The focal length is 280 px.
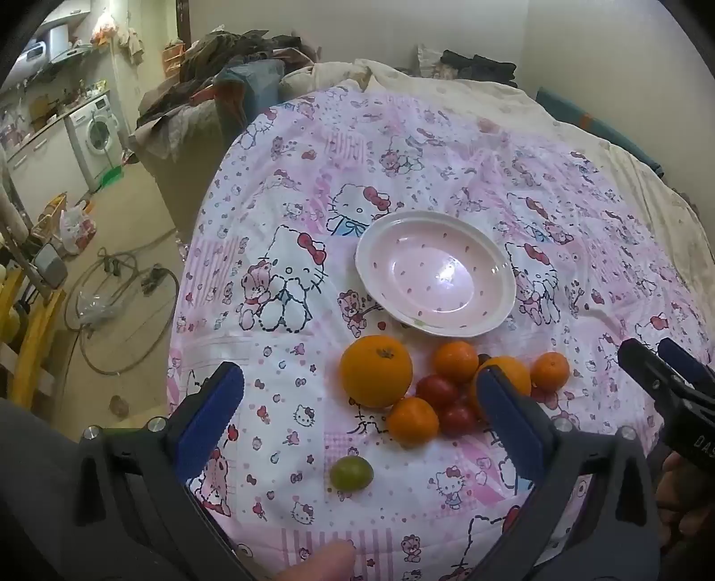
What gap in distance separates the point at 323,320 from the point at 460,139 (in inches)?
21.94

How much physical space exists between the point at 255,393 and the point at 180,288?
194 millimetres

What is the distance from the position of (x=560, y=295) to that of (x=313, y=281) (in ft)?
1.098

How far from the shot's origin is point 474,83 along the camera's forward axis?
102.7 cm

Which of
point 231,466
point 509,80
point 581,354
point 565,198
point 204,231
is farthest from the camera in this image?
point 509,80

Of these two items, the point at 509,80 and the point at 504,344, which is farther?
the point at 509,80

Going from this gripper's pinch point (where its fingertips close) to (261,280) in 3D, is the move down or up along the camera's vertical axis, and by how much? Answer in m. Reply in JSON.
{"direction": "up", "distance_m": 0.041}

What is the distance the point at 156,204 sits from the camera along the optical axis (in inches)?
47.63

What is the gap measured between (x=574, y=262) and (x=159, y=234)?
4.957 feet

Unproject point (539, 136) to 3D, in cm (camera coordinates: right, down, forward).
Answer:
(69.1, -57.5, 76.8)

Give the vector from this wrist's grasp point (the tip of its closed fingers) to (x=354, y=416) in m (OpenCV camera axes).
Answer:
(-0.004, 0.073, 0.081)

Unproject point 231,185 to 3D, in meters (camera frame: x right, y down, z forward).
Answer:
(-0.203, -0.162, 0.384)

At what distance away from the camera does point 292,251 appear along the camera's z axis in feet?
0.980

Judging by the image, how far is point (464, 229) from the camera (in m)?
0.368

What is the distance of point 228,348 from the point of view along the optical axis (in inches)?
9.33

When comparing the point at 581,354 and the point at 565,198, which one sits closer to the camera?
the point at 581,354

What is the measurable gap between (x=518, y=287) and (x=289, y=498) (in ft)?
1.126

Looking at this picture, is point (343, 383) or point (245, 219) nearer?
point (343, 383)

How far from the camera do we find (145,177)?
4.777 ft

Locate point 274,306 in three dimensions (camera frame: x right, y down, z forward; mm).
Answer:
(-83, 19, 262)

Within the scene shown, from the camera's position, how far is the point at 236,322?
10.01 inches

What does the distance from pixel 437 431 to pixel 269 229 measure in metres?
0.290

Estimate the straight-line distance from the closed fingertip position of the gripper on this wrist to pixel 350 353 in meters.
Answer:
0.091

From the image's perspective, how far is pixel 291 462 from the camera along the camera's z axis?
17.6 centimetres

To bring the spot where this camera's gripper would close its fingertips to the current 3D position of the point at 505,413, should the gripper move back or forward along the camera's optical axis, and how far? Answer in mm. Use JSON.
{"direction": "back", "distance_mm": 54}

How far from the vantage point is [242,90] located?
14.36 inches

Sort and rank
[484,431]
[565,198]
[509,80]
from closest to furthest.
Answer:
[484,431] → [565,198] → [509,80]
